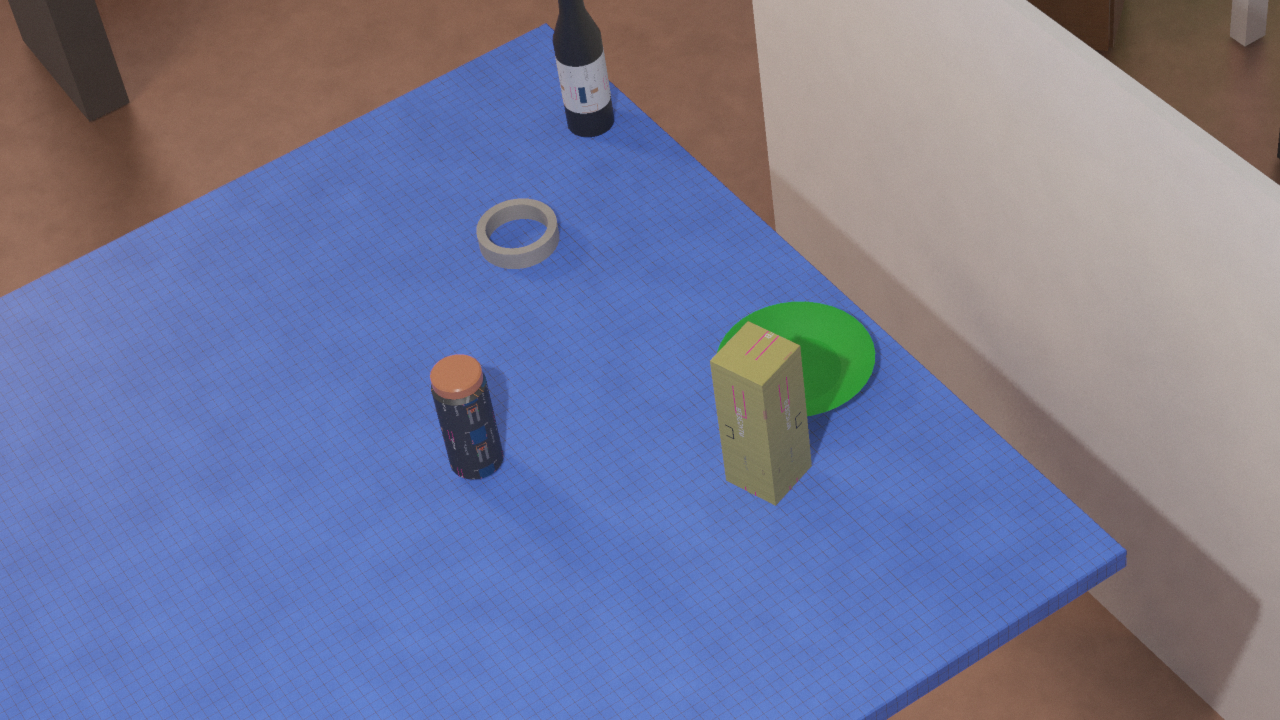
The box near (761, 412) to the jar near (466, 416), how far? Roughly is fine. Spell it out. One foot.
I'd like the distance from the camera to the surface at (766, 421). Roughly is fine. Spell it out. Eight feet.
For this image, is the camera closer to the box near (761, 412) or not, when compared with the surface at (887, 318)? Yes.
